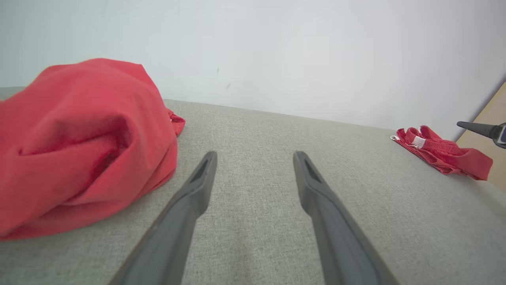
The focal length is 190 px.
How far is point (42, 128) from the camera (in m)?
0.093
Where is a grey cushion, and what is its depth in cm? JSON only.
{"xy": [429, 215], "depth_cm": 24.5}
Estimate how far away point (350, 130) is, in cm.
43.6
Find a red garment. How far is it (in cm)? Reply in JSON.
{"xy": [90, 128], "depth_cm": 10.1}
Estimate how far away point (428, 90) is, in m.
0.705
